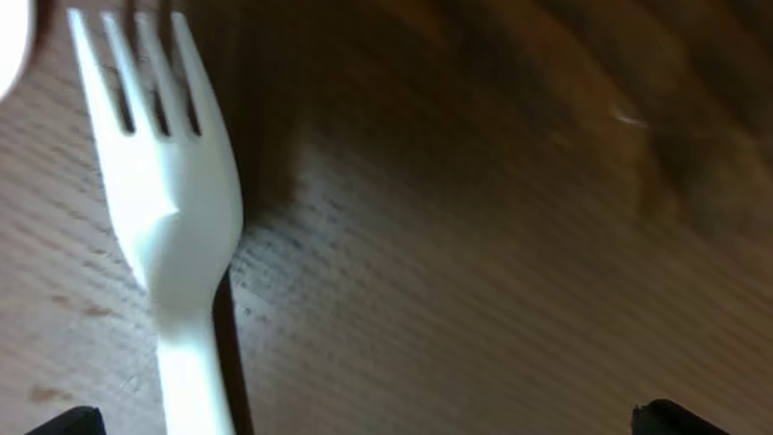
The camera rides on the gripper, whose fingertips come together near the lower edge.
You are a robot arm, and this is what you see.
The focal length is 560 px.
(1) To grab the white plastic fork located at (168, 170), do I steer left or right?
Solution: left
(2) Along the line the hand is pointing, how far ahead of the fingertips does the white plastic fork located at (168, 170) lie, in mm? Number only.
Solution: 28
